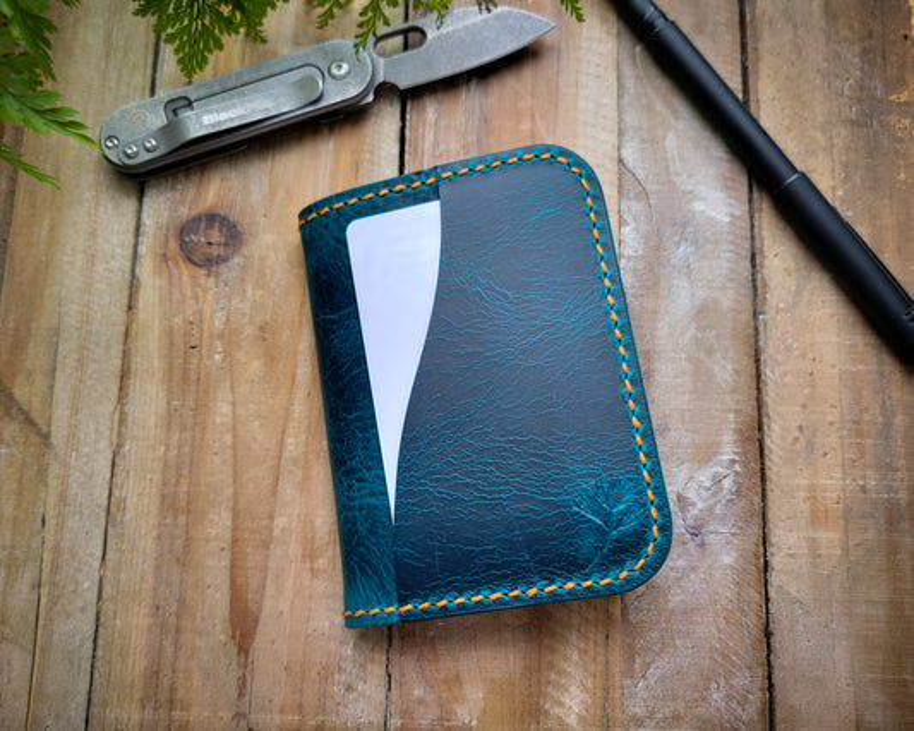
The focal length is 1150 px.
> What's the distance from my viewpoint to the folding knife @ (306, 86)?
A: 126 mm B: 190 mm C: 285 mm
C: 285 mm
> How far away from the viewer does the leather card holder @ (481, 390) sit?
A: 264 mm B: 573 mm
A: 264 mm
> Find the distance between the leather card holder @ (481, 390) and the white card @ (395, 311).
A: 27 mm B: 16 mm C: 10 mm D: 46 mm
A: 27 mm
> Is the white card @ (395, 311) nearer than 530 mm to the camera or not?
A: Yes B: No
A: Yes
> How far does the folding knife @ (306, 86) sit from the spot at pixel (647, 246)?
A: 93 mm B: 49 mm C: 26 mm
A: 93 mm
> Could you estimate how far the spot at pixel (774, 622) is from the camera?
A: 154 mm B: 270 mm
B: 270 mm
